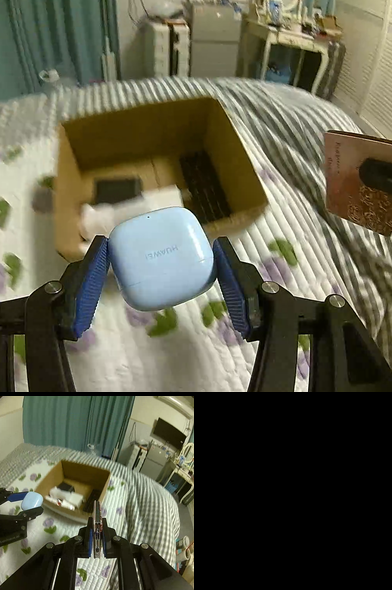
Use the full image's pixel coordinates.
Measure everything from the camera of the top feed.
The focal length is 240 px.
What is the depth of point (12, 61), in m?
1.533
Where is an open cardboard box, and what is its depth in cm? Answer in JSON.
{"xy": [248, 168], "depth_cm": 26.1}
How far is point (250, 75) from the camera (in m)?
2.005
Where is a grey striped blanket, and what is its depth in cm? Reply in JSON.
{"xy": [345, 265], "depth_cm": 24.2}
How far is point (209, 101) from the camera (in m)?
0.324
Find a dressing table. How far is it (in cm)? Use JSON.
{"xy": [286, 32], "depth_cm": 143.2}
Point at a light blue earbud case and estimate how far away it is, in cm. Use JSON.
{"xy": [164, 259], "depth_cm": 10.2}
